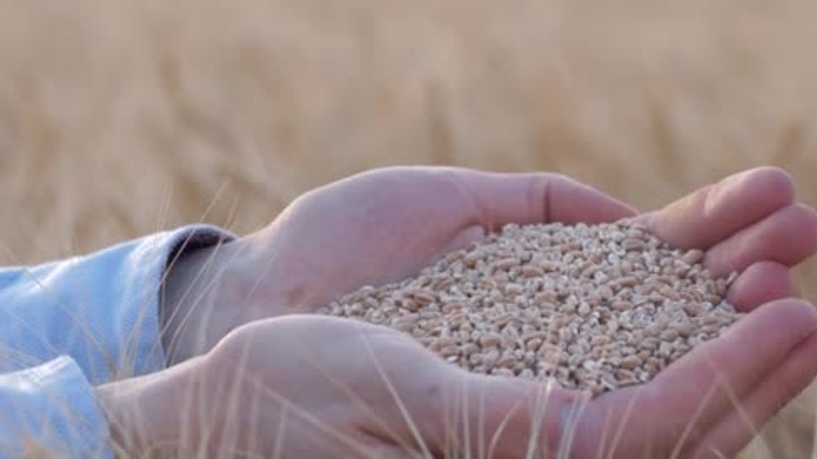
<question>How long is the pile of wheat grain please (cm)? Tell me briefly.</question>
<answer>Around 11.5 cm long.</answer>
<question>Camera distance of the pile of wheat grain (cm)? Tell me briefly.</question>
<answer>63.3 cm or so.</answer>
